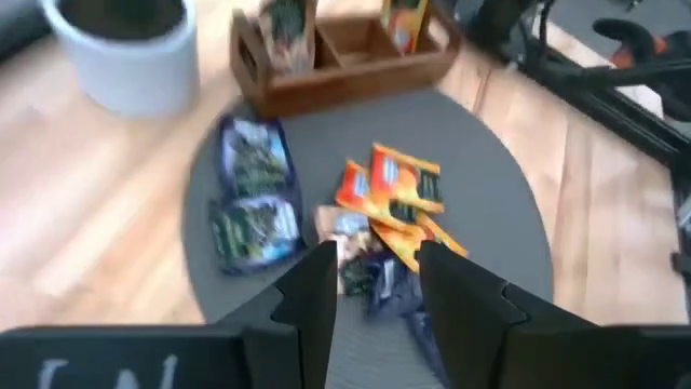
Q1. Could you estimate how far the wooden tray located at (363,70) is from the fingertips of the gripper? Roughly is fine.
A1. 27 centimeters.

